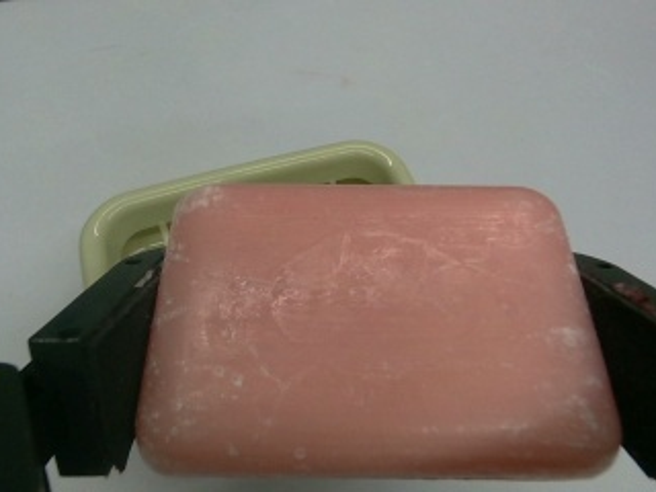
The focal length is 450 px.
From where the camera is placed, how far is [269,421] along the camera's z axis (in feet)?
0.211

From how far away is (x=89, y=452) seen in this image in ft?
0.210

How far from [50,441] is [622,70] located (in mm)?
325

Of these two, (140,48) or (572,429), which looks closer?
(572,429)

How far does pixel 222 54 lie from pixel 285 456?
9.14 inches

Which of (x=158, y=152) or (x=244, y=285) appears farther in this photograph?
(x=158, y=152)

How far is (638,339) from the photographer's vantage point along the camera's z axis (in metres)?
0.071

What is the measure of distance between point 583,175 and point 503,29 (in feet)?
0.373

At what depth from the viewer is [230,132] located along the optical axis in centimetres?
21.8

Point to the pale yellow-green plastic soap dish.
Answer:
(197, 183)

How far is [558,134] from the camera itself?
0.779ft

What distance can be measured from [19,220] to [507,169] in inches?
8.84

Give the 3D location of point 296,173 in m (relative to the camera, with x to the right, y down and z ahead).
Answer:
(-0.013, -0.029, 0.175)

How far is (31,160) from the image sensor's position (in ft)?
0.653

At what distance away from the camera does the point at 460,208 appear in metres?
0.081

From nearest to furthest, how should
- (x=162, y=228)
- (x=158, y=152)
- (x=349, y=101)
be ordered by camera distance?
1. (x=162, y=228)
2. (x=158, y=152)
3. (x=349, y=101)

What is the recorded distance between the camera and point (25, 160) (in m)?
0.199

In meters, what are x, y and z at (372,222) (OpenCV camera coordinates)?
(0.008, -0.004, 0.079)
